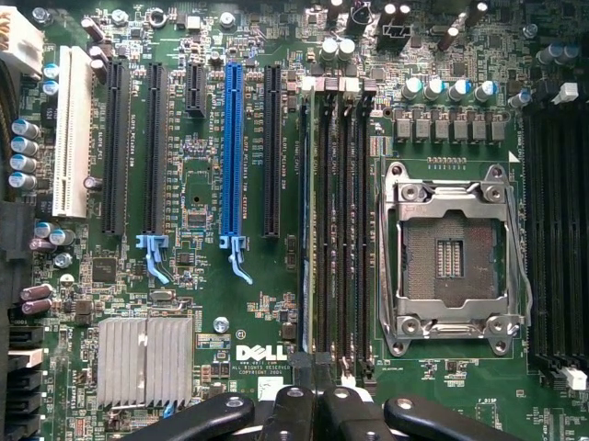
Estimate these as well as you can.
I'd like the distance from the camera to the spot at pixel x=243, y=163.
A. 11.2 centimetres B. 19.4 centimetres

B

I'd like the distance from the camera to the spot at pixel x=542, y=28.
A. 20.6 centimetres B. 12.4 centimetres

A

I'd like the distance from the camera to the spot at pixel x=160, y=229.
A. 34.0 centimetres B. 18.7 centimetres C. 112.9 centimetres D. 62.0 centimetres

B

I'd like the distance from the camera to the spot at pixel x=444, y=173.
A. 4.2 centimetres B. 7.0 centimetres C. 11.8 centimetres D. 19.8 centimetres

D

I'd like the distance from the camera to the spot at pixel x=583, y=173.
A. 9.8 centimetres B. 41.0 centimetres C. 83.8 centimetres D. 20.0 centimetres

D

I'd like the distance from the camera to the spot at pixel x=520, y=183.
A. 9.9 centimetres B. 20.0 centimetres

B

